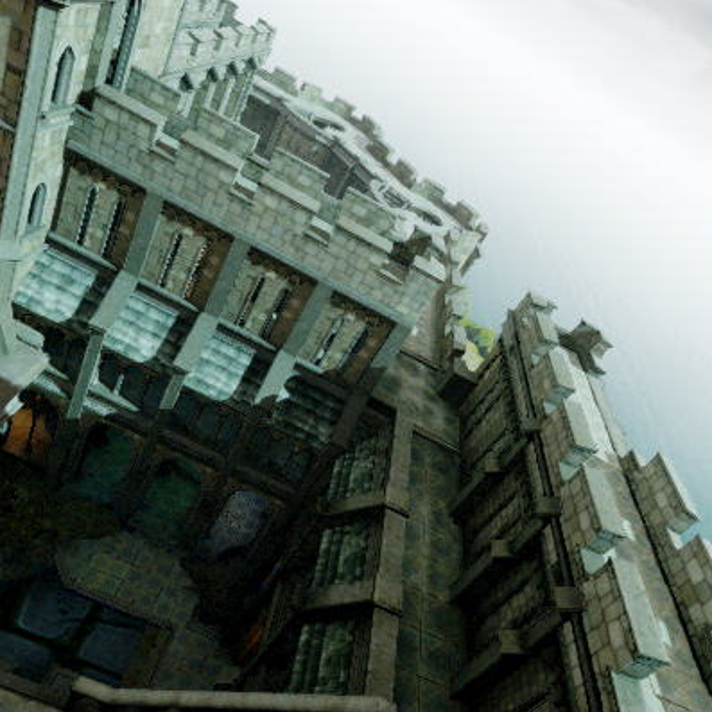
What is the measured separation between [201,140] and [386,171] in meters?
34.6

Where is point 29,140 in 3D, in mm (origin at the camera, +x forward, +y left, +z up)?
(16510, 9351, 6181)

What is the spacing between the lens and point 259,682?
17.1 metres

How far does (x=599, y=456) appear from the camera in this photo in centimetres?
1879

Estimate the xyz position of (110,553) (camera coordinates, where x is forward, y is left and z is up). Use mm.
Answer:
(24496, 10433, -8388)

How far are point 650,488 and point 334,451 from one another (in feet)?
35.8

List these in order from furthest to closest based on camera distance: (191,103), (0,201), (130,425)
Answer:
(191,103) → (130,425) → (0,201)

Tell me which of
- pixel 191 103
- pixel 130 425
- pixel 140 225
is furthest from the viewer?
pixel 191 103

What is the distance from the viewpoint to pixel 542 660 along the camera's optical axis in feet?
44.0

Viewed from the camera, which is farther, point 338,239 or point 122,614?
point 122,614

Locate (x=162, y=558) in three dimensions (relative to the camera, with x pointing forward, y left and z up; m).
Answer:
(25.42, 8.54, -8.95)

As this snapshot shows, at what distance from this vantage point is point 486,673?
46.9 feet

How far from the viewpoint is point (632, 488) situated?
1810 cm

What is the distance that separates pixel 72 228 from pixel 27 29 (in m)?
7.01

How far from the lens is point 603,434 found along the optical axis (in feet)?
66.3

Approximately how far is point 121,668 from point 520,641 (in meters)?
15.8

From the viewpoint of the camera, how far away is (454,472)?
22.5 metres

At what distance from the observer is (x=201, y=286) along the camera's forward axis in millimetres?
21043

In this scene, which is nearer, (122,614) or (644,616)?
(644,616)

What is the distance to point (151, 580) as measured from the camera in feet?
80.4

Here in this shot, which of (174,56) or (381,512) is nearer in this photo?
(381,512)

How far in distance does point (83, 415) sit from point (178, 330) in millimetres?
5751

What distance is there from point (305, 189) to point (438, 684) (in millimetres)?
17016
